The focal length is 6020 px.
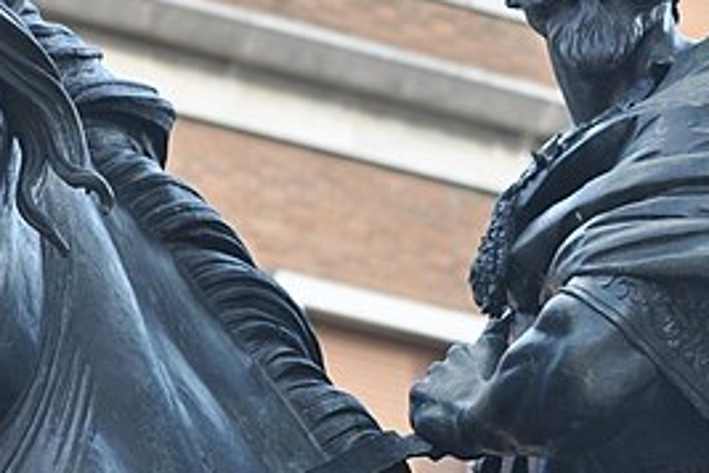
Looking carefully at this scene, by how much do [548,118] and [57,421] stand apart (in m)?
35.2

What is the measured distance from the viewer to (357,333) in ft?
142

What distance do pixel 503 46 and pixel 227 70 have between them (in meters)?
2.86

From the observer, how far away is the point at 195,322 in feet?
34.3

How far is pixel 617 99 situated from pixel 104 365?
1216mm

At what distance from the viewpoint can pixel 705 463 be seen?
1037 centimetres

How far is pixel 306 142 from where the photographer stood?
144ft

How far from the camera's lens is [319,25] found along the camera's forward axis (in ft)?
146

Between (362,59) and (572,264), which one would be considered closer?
(572,264)

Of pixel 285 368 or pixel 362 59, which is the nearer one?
pixel 285 368

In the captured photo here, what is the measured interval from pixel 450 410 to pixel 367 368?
32.8m

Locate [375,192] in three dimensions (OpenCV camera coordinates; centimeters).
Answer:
(16, -32, 4432)

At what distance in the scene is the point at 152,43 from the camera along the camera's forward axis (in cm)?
4322

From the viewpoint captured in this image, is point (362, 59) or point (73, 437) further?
point (362, 59)

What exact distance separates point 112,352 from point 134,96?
56 centimetres

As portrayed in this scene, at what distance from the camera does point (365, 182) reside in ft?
145

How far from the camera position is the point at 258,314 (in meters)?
10.5

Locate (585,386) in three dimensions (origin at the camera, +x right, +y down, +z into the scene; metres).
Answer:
(0.39, 0.25, 10.18)

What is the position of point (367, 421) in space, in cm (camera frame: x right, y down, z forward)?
(2, 32, 1053)

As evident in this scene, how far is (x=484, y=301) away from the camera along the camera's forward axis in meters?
10.9
